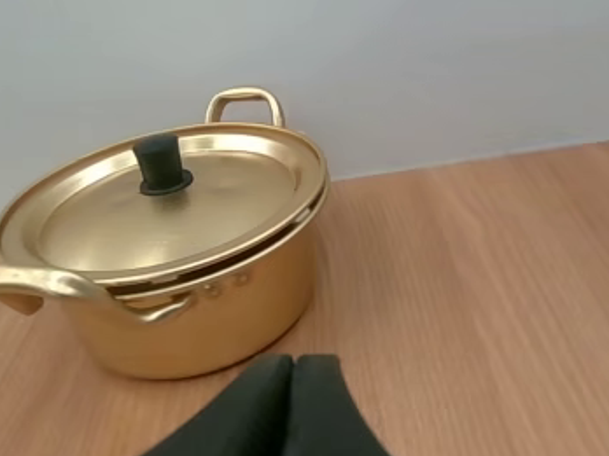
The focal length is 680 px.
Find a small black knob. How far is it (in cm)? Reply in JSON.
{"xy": [167, 177], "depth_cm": 34.2}
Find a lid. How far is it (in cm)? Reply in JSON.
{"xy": [154, 208], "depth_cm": 33.0}
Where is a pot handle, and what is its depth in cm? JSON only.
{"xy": [231, 95], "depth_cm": 43.0}
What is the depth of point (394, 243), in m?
0.420
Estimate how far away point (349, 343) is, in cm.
34.5
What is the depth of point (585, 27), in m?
0.463
